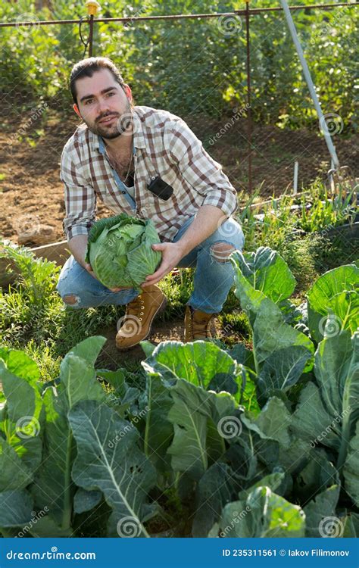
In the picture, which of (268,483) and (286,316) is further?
(286,316)

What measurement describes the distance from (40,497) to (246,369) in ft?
2.35

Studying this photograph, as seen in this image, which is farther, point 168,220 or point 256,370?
point 168,220

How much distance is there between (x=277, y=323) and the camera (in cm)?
216

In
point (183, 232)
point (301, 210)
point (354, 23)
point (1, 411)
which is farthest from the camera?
point (354, 23)

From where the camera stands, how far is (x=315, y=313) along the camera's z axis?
234 centimetres

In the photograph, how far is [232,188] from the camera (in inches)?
129

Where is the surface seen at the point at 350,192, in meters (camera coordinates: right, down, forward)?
(1.13, -0.60, 4.55)

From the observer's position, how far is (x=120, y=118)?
3168 mm

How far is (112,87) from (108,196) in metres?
0.56

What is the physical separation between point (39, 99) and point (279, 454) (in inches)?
216

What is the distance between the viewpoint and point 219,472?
6.27 feet

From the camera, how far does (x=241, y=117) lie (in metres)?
6.30

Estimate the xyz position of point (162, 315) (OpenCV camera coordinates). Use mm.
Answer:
(-96, 177, 3877)

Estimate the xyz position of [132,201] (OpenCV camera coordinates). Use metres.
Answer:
(-0.24, -0.42, 3.45)

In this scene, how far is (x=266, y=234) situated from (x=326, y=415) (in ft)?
7.53

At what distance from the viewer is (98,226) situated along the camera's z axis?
2.96m

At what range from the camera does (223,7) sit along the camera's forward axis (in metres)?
6.37

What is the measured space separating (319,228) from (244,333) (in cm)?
114

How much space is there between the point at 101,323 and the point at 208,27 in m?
3.54

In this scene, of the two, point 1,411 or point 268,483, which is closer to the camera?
point 268,483

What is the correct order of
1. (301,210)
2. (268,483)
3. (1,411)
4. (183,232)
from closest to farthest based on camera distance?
(268,483), (1,411), (183,232), (301,210)

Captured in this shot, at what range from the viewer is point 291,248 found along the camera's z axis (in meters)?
4.23
